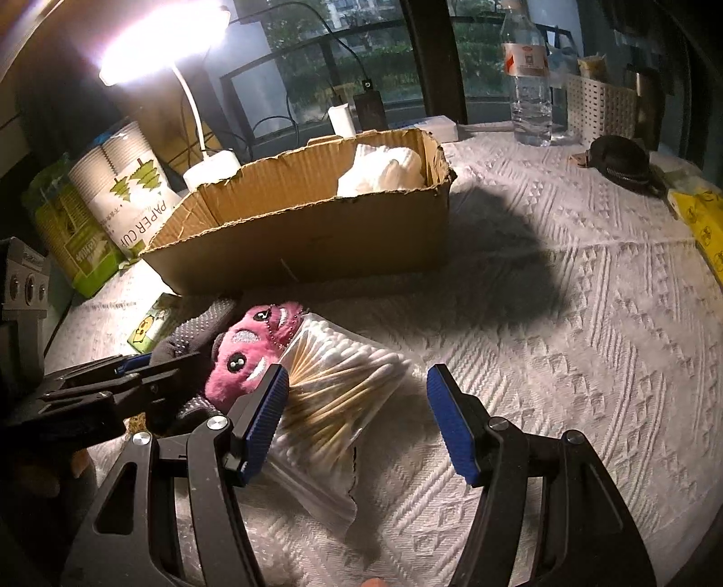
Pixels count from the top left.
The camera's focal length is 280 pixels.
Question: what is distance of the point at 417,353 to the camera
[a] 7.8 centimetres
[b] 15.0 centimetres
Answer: [b] 15.0 centimetres

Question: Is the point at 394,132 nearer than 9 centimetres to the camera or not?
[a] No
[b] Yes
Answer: [a] No

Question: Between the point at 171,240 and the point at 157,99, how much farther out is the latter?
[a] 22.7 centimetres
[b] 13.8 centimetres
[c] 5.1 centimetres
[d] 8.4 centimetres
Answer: [d] 8.4 centimetres

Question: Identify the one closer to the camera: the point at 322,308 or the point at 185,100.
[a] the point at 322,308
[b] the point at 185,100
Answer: [a] the point at 322,308

